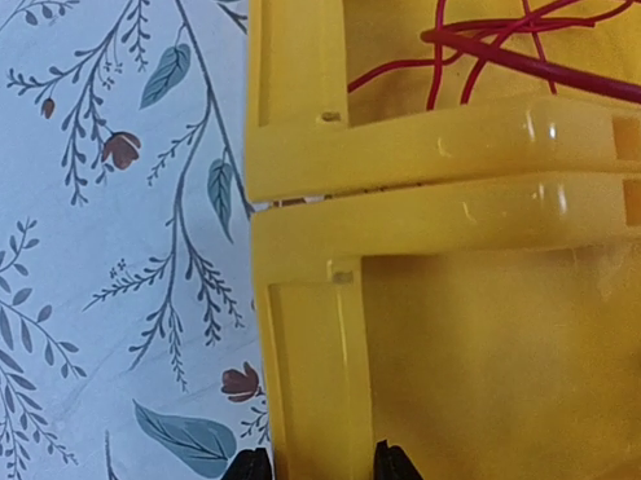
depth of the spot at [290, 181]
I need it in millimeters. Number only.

80

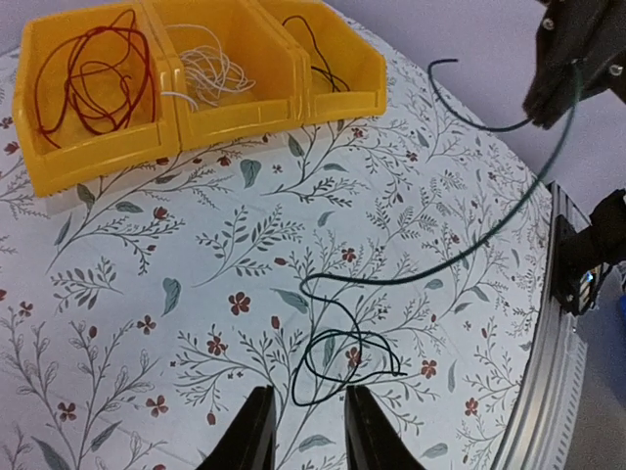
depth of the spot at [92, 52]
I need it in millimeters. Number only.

257

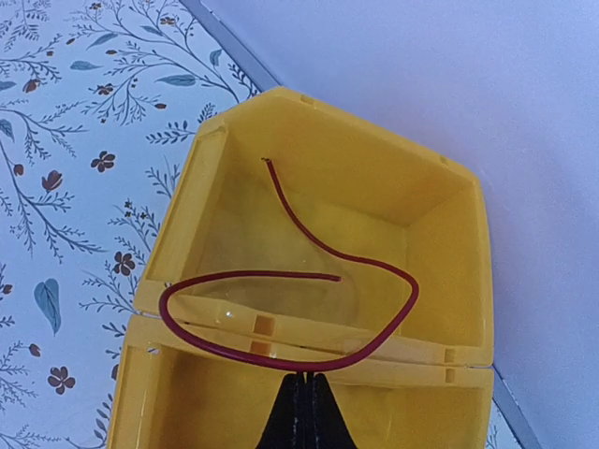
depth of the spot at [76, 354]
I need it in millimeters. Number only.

138

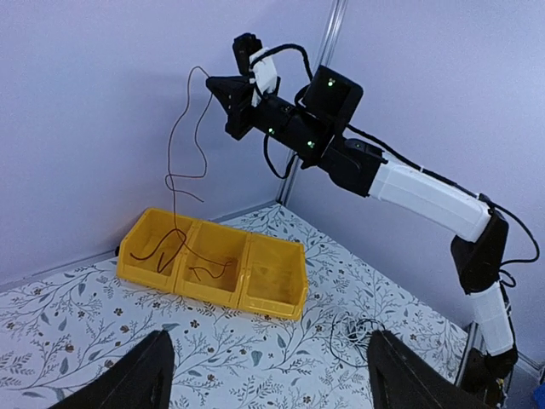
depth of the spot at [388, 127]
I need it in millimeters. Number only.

715

